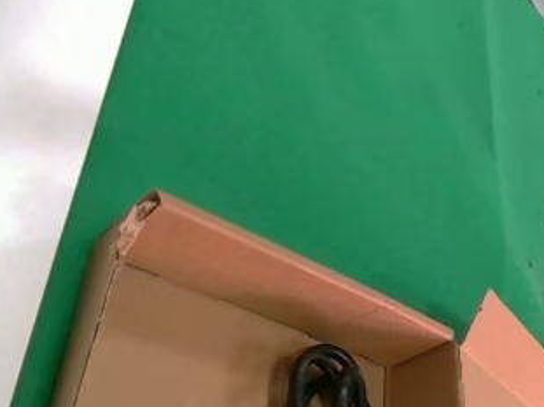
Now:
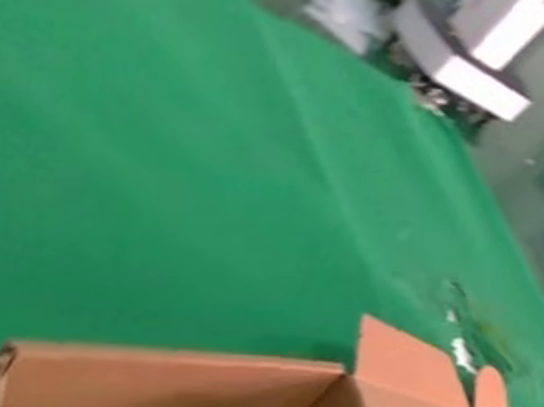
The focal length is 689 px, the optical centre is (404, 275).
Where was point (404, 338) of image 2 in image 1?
[519, 328]
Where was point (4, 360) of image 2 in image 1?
[146, 206]
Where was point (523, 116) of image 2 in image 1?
out of view
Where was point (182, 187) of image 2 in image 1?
[356, 105]
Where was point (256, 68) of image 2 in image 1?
[462, 15]
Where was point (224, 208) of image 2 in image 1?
[388, 139]
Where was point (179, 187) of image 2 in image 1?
[353, 104]
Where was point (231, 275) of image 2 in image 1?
[373, 205]
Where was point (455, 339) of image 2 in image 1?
out of view
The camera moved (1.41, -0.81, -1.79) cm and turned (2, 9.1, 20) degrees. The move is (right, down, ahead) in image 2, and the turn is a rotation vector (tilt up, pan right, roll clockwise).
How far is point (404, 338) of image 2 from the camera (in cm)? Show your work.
In image 1: (519, 328)
Lens distortion: small
With the camera's turn undone = (519, 328) rotated by (-2, -9.1, -20) degrees = (426, 328)
Disparity in x = 426 - 404 = 22 px
Pixels from centre = 426 - 404 = 22 px
Depth = (focal length × move right - pixels from centre × move ahead) / disparity = (689 × 1.41 - 22 × (-1.79)) / 22 = (971.49 - (-39.38)) / 22 = 1010.87 / 22 = 45.9 cm
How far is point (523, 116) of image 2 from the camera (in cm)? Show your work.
In image 1: out of view, so can't triangulate
Estimated depth ≈ 411.8 cm
